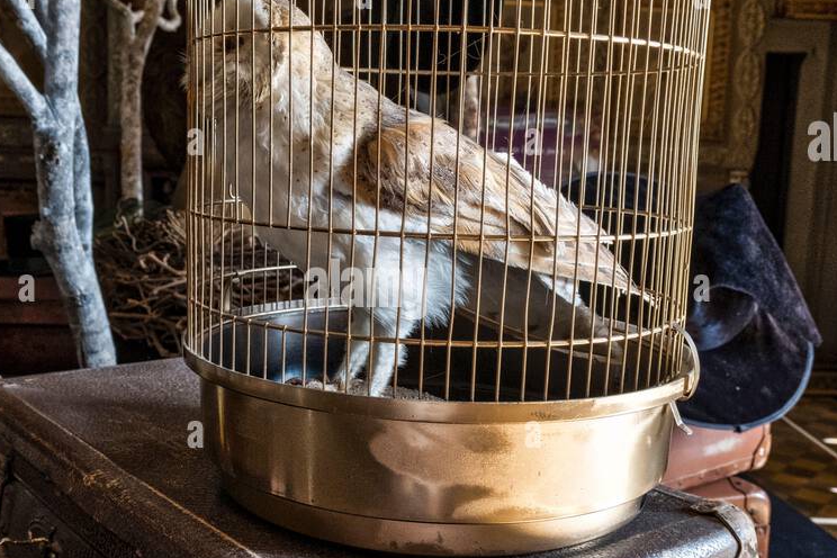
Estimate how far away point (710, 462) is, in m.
2.451
